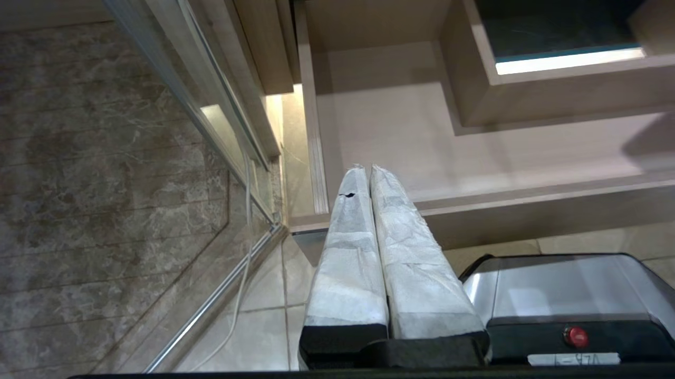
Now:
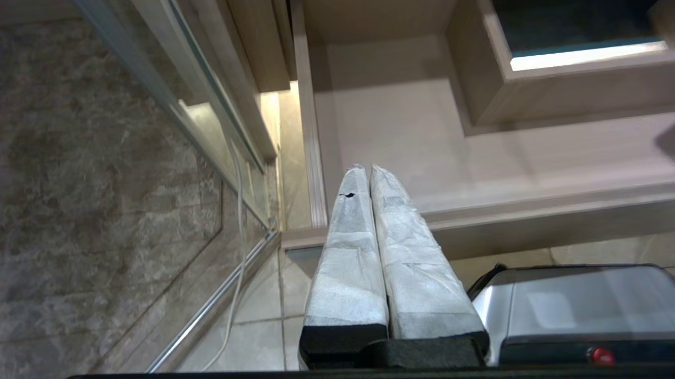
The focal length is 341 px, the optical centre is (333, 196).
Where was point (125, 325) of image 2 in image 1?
[139, 312]
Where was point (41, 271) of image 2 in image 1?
[59, 262]
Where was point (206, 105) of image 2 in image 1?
[216, 107]
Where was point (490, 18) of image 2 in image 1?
[477, 27]
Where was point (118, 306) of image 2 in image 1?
[132, 295]
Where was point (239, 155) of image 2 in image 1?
[247, 153]
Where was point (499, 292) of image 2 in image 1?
[485, 278]
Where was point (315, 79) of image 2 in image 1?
[318, 83]
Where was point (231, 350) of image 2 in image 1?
[238, 336]
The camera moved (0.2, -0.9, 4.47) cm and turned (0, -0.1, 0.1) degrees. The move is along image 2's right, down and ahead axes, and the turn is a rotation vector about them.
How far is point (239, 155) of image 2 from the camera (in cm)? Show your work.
Match in image 1: (247, 153)
Lens distortion: small
Corrected for the turn = (247, 153) rotated by (0, 0.1, -0.1) degrees = (248, 153)
Disparity in x = 248 - 239 = 9 px, too small to triangulate
Depth ~ 56.4 cm
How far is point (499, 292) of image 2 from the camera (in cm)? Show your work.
Match in image 1: (485, 278)
Lens distortion: small
Corrected for the turn = (485, 278) rotated by (0, 0.1, -0.1) degrees = (486, 278)
Disparity in y = 278 - 292 = -14 px
Pixels from centre = 278 - 196 = 82 px
Depth = (focal length * move down - pixels from centre * move ahead) / disparity = (341 * (-0.9) - 82 * 4.47) / (-14) = (-306.9 - 366.54) / (-14) = -673.44 / (-14) = 48.1 cm
